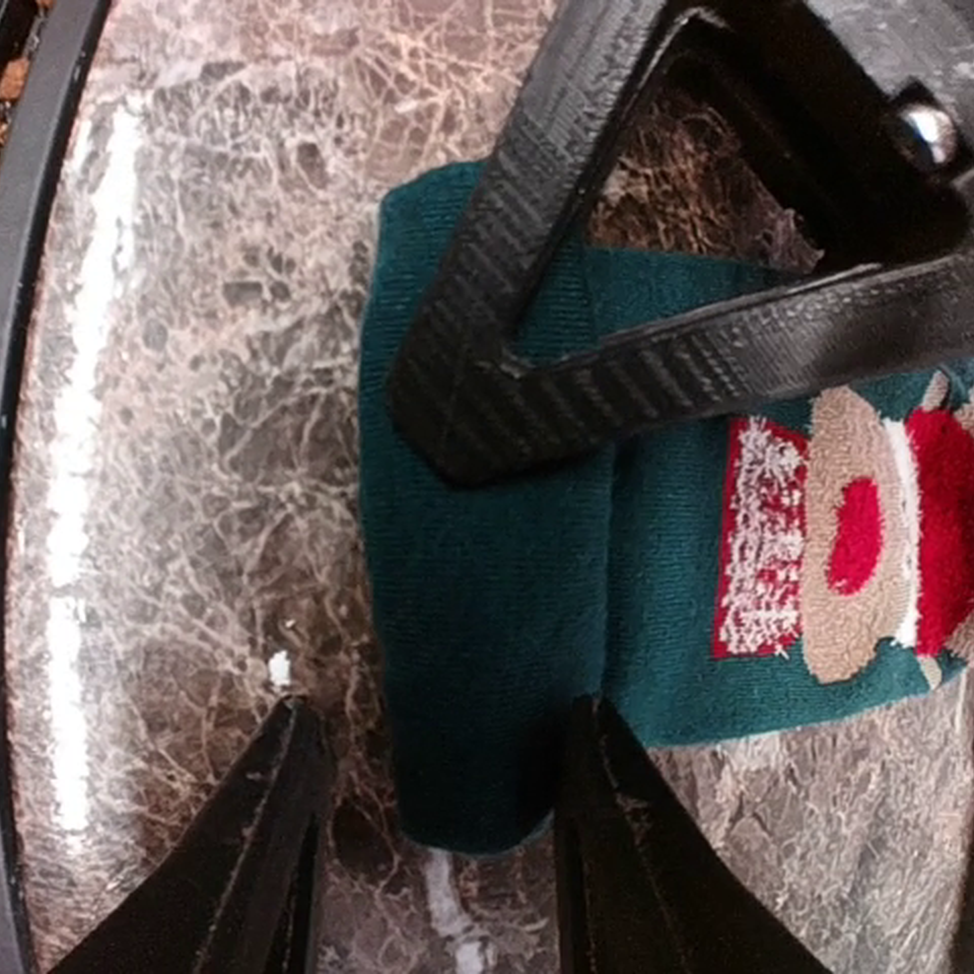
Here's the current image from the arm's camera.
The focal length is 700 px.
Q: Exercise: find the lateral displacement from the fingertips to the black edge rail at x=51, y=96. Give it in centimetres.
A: 6.2 centimetres to the left
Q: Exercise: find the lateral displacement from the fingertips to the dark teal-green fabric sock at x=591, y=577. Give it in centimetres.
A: 1.9 centimetres to the right
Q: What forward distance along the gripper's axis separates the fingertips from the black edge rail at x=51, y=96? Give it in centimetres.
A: 5.5 centimetres
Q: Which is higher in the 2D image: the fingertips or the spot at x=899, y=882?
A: the fingertips
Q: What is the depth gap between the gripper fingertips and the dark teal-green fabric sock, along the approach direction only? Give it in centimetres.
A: 1.6 centimetres
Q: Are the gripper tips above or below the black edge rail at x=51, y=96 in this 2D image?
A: below
